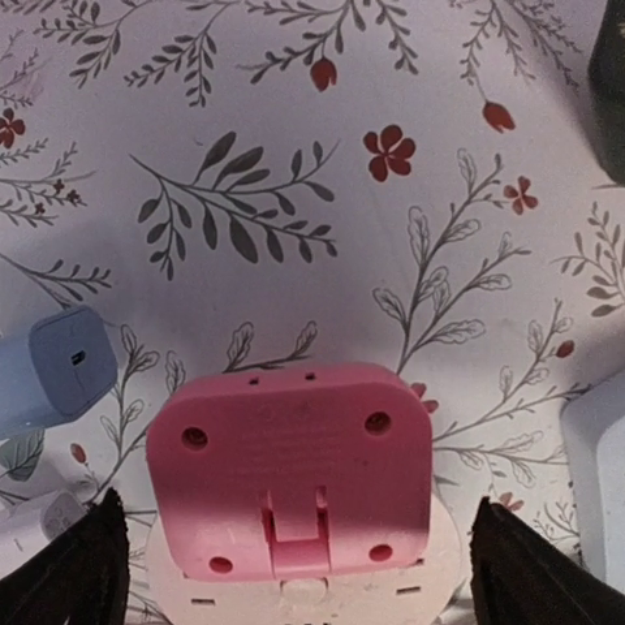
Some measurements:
<question>The socket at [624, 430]: which way does the light blue charger have to move to get there, right or left?</question>
<answer>Right</answer>
<question>If the pink plug at [292, 474] had to go to where the light blue charger at [37, 378] is, what would the move be in the camera's left/right, up/down and forward/back directions? In meters, please.</question>
<answer>Left 0.060 metres, up 0.020 metres, back 0.001 metres</answer>
<question>Assess: does a 0.06 metres forward motion of the gripper leave the fingertips short of the socket? Write 1 for yes and 0 for no.</question>
<answer>0</answer>
